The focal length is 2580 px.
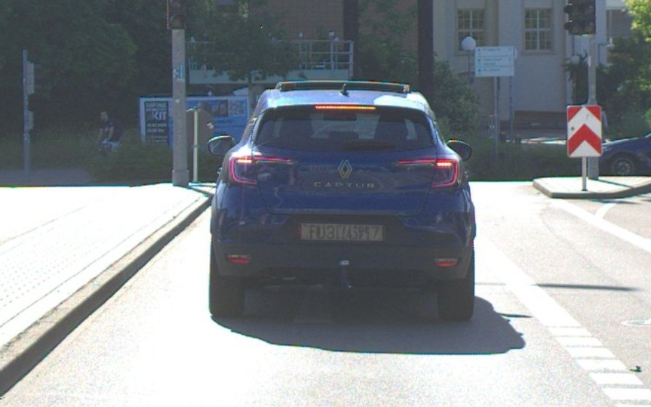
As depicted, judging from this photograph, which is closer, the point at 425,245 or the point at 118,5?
the point at 425,245

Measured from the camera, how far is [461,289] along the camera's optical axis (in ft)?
56.0

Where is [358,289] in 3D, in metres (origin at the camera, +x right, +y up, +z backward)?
(0.21, -0.56, -16.86)

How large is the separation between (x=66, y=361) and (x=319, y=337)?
7.48 ft

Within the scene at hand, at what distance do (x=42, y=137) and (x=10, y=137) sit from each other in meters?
0.99

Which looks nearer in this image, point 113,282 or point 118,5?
point 113,282

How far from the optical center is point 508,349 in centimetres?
1579

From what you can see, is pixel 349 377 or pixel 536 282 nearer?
pixel 349 377

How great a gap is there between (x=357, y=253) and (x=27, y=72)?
6245cm

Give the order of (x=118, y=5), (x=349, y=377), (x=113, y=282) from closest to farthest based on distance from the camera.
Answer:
1. (x=349, y=377)
2. (x=113, y=282)
3. (x=118, y=5)

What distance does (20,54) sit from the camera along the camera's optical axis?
252ft

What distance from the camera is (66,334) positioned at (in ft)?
48.9

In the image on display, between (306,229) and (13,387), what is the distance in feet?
14.6

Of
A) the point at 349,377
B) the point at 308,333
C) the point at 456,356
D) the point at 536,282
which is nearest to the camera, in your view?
the point at 349,377

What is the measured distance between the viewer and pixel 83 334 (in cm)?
1560

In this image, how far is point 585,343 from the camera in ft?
53.2

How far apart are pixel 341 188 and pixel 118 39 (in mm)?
62242

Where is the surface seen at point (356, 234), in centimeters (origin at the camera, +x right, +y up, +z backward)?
(20, -20, -1676)

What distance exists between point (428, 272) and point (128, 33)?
63077 millimetres

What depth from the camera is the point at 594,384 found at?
546 inches

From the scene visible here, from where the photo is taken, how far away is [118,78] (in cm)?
7848

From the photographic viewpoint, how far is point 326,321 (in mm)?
17462

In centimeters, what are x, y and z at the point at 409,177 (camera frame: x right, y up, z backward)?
(54, 17, -1667)
